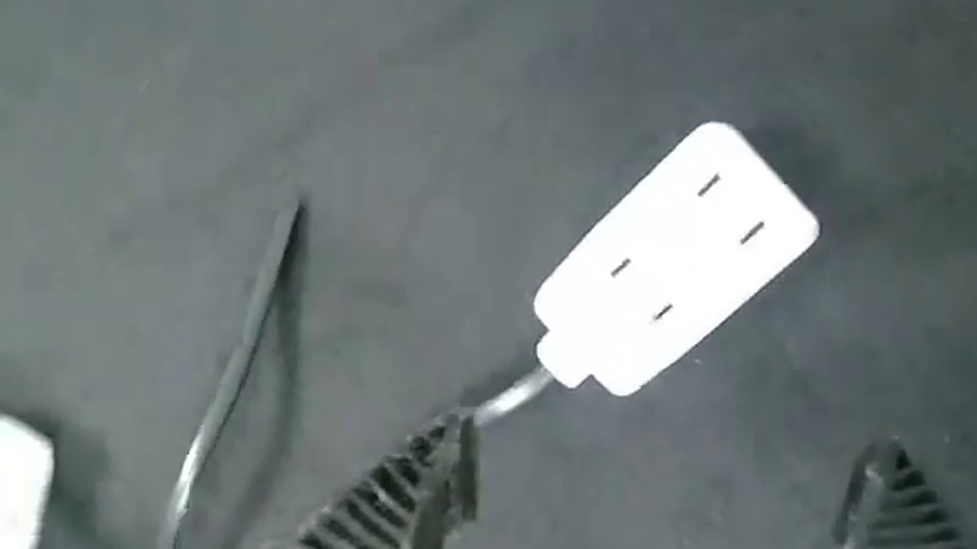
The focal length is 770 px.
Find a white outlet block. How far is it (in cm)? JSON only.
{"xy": [712, 223], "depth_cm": 13.9}
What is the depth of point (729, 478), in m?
0.17
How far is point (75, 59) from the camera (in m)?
0.19
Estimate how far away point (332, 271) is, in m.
0.18
